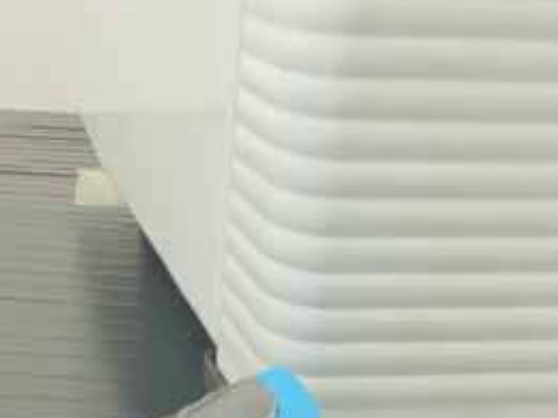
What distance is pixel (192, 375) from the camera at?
32.3 centimetres
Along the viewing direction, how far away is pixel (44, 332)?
34.6 centimetres
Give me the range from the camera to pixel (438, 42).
17.7 centimetres
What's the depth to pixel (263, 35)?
18.6 centimetres
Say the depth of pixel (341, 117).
17.8 centimetres
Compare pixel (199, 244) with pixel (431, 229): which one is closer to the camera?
pixel (431, 229)
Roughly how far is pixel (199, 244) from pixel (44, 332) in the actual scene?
12.5 centimetres
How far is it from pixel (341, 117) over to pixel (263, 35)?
2.3 centimetres
